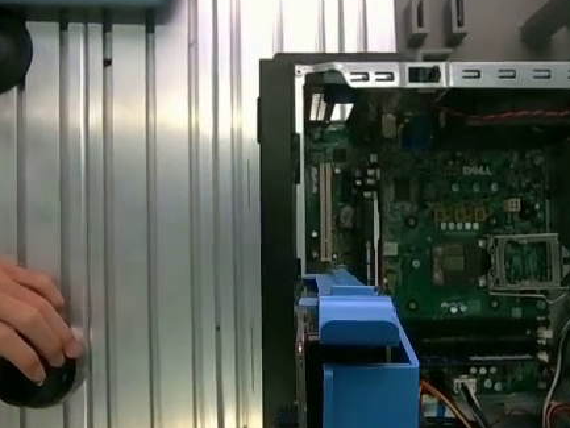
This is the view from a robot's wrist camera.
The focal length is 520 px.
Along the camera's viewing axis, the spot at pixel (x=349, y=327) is 11.6cm out.
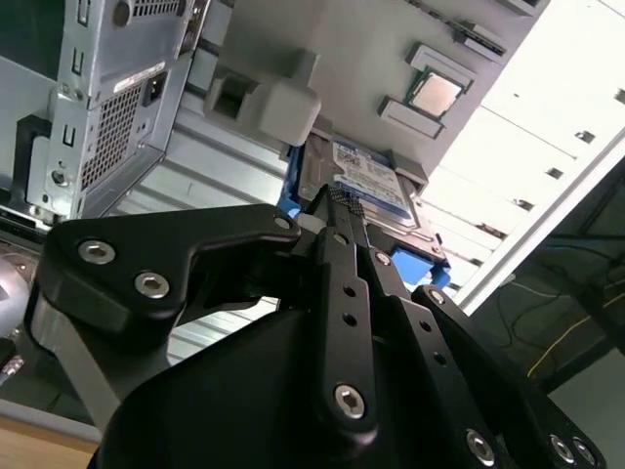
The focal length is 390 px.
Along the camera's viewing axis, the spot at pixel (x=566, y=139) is 35.5cm out.
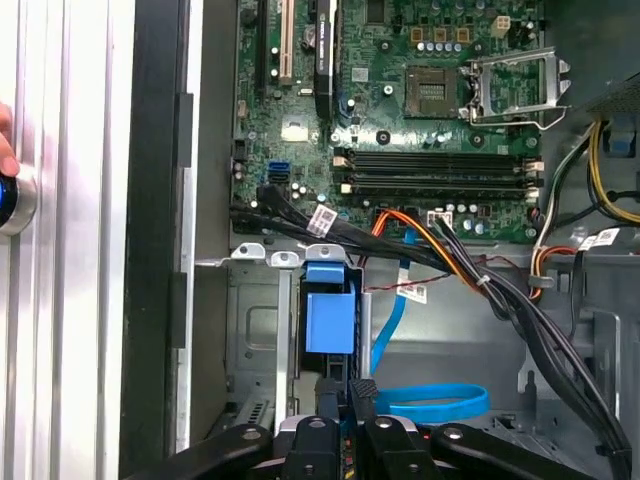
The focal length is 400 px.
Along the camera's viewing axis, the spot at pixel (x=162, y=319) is 16.0cm out.
